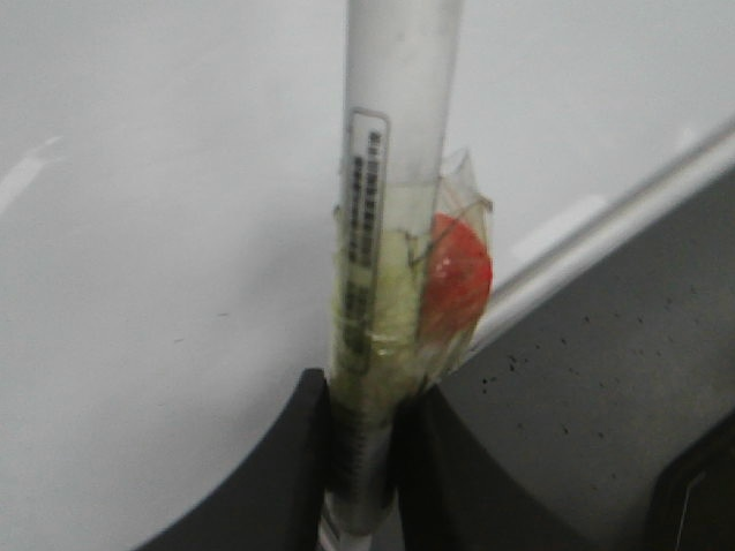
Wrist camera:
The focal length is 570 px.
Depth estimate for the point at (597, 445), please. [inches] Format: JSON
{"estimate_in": 39.9}
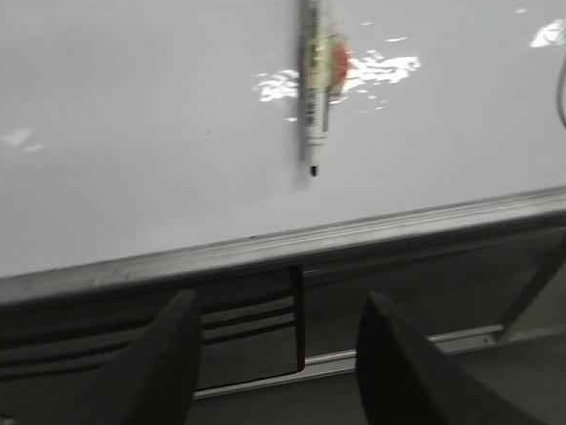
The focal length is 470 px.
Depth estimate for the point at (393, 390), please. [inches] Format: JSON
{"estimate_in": 3.6}
